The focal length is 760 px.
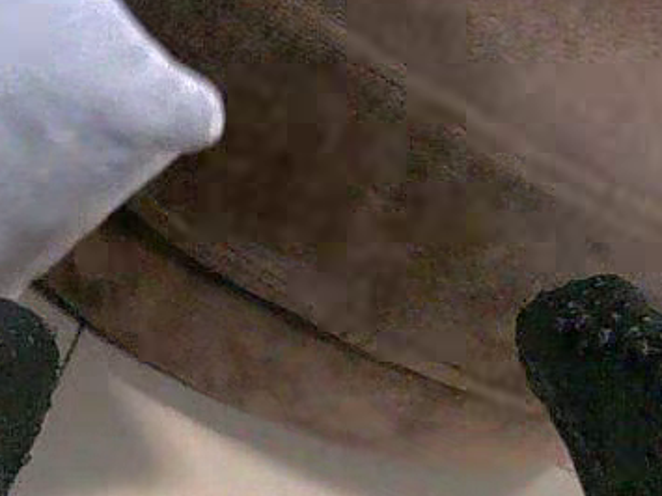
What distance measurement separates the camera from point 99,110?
0.191 metres

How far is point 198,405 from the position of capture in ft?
1.638

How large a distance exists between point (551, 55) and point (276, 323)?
187 mm

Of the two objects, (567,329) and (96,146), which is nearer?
(567,329)

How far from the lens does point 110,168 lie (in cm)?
20.1

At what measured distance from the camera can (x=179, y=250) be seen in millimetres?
349

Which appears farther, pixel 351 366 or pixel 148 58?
pixel 351 366

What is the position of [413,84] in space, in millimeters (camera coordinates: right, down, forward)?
(25, -51, 241)

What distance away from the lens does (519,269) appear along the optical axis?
0.280m

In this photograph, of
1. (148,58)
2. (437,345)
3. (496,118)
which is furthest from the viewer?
(437,345)

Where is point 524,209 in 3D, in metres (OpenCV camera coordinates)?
(0.063, -0.012, 0.260)

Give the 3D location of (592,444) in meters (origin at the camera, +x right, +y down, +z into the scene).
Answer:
(0.030, 0.023, 0.092)

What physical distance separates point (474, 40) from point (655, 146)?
0.064 meters

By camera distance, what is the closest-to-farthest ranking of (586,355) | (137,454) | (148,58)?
(586,355) → (148,58) → (137,454)

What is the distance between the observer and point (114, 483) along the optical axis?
45.0 cm

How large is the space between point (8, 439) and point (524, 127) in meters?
0.194

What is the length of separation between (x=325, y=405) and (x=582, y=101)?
9.27 inches

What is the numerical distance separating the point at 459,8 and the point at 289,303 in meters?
0.158

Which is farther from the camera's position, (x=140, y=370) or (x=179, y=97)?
(x=140, y=370)

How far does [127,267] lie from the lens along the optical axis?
15.32 inches

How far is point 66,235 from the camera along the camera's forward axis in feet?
0.717

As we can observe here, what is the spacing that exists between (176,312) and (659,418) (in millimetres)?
344

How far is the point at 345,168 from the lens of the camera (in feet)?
0.876
